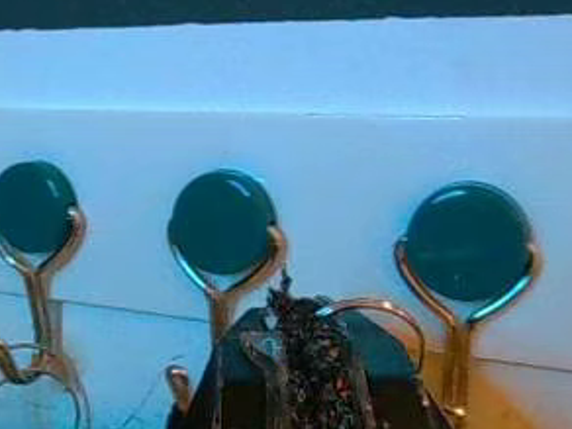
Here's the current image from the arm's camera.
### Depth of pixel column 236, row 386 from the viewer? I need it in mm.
Close to 88 mm.

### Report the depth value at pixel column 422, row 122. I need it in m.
About 0.127 m.

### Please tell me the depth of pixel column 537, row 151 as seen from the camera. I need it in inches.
The depth is 4.8 in.

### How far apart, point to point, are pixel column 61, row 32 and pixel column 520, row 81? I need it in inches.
Approximately 3.3 in.

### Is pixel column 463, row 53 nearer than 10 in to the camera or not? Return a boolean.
true

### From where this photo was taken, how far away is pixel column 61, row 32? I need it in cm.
Maybe 14.9 cm.

